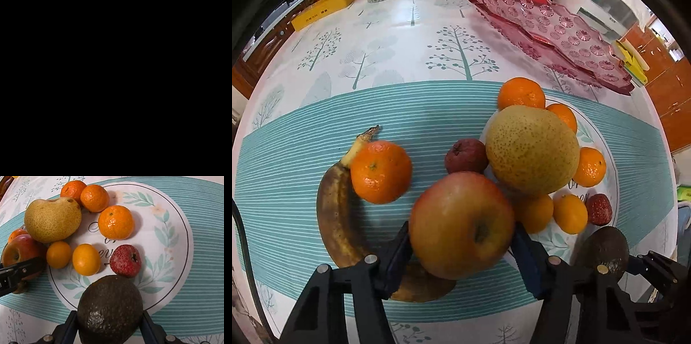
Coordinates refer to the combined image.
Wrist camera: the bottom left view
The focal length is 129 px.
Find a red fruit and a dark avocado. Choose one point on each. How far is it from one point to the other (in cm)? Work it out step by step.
Red fruit: pixel (125, 260), depth ≈ 11.4 cm
Dark avocado: pixel (109, 315), depth ≈ 8.6 cm
Offset across the image ≈ 4.4 cm
Depth offset = 11.4 - 8.6 = 2.8 cm
Straight-line distance = √(offset across the image² + depth offset²) = √(4.4² + 2.8²) = 5.2 cm
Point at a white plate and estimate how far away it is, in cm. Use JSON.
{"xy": [171, 235], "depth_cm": 12.9}
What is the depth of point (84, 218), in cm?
16.8
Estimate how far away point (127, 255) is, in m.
0.115
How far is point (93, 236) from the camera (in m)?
0.159
